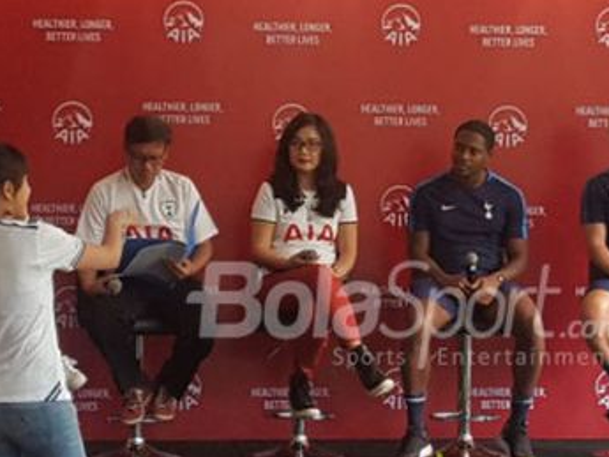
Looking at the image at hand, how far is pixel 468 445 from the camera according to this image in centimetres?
556

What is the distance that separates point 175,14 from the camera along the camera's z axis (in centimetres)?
603

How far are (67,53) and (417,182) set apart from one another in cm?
147

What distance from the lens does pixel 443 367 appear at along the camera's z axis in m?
6.18

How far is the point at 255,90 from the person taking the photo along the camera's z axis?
19.8ft

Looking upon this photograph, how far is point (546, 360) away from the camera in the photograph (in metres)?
6.19

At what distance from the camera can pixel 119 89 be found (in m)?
6.00

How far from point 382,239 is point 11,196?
2.76 m

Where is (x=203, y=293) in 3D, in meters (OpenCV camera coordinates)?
(-0.36, 0.23, 5.48)

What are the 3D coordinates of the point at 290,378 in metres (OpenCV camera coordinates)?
(-0.05, 0.55, 5.64)

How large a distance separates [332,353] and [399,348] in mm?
274

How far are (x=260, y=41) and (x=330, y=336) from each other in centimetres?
121

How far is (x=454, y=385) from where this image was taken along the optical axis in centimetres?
616

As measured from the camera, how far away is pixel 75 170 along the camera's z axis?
599cm

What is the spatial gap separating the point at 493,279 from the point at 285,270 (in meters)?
0.75

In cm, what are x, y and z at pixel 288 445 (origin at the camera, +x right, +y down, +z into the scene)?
(-6, 79, 558)

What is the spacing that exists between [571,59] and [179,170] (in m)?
1.63

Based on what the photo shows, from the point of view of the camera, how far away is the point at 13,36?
598cm
